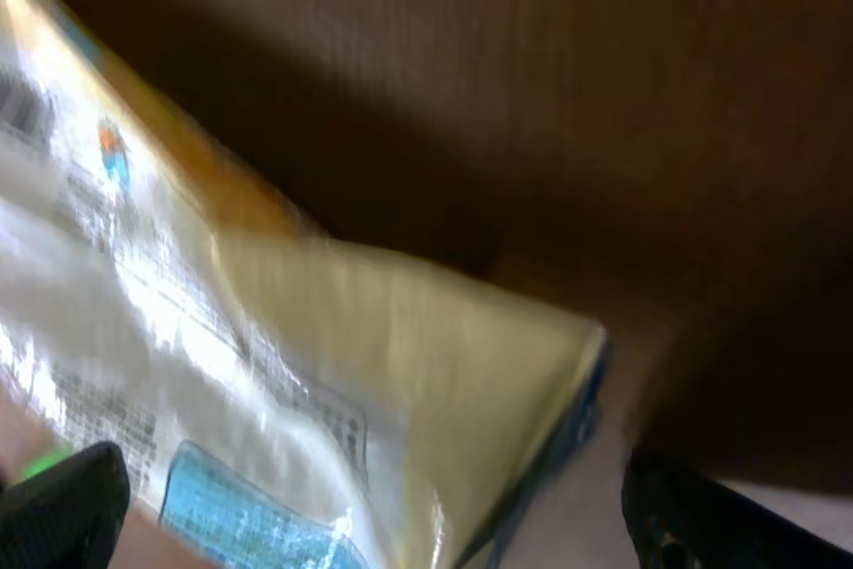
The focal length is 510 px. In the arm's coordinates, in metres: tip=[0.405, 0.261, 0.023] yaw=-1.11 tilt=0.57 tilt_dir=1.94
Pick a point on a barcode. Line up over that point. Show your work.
Barcode: at (11, 103)
Spot straight below the gripper: (373, 470)
Gap right in the image ≈ -0.116 m
Gap up in the image ≈ 0.062 m
Image right, in the arm's axes = (cos(yaw), sin(yaw)) = (cos(-1.11), sin(-1.11)) = (0.445, -0.896)
Image up, in the arm's axes = (-sin(yaw), cos(yaw)) = (0.896, 0.445)
Move = gap right × image right + gap up × image up = -0.116 × (0.445, -0.896) + 0.062 × (0.896, 0.445) = (0.004, 0.132) m
Target = tip + move = (0.405, 0.261) + (0.004, 0.132) = (0.409, 0.393) m
Distance to move = √(0.004² + 0.132²) = 0.132 m
Lined up before moving (within 0.02 m)? 0.132 ≥ 0.02, so no
